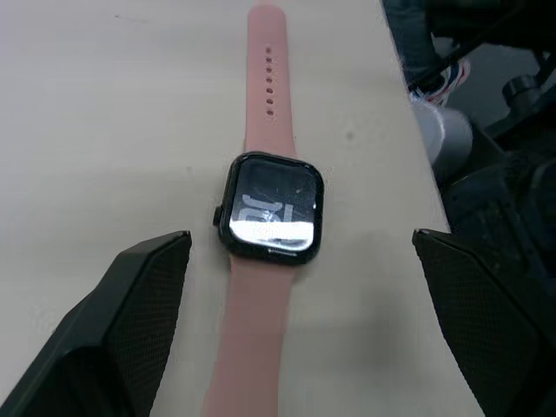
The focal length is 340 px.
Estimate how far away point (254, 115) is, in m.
0.139
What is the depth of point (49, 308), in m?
0.101
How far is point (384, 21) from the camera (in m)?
0.186
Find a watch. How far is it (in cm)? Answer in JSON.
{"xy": [269, 215], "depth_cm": 11.2}
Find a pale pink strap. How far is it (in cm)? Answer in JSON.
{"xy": [246, 373], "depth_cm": 10.0}
